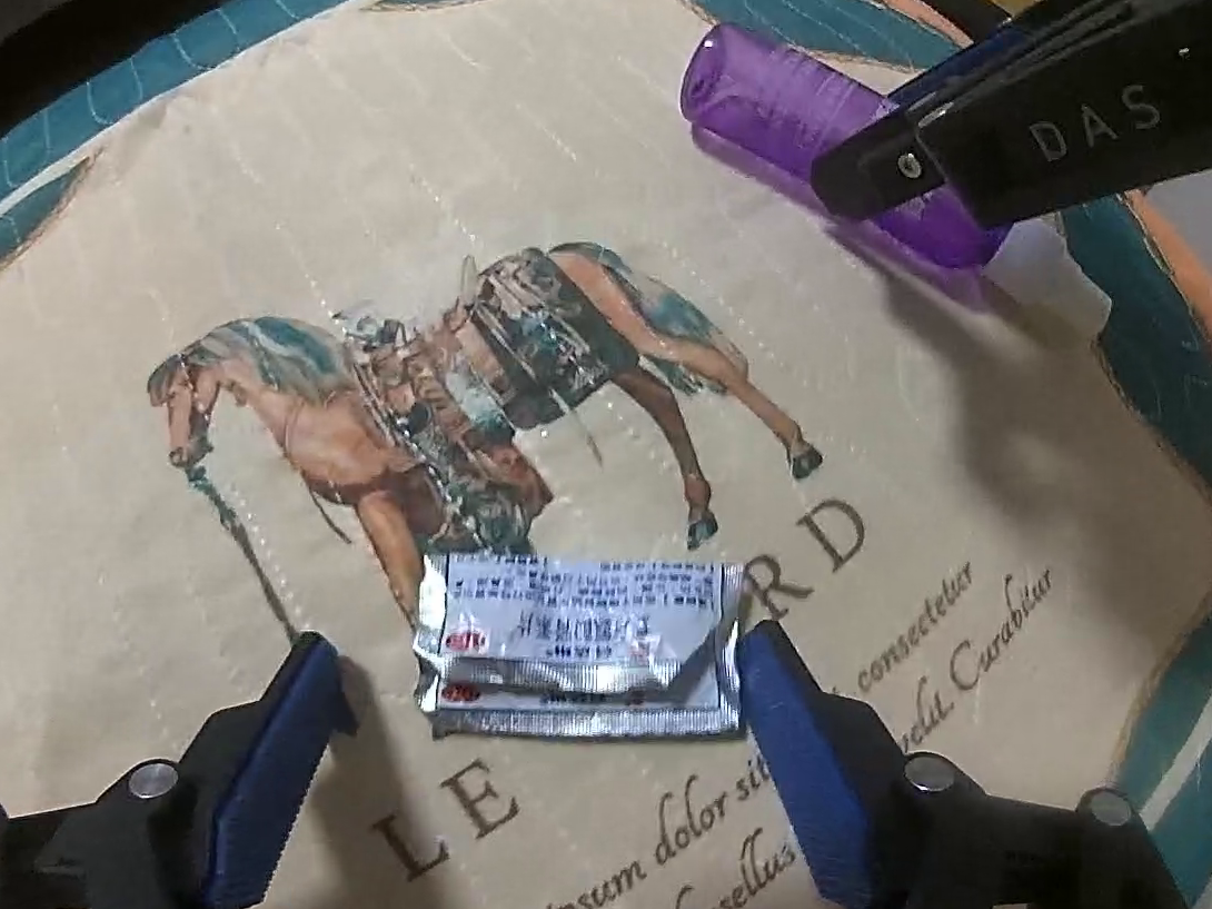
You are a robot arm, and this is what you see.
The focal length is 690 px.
Next: overall length of the small wrapper at pixel (525,646).

about 5.6 cm

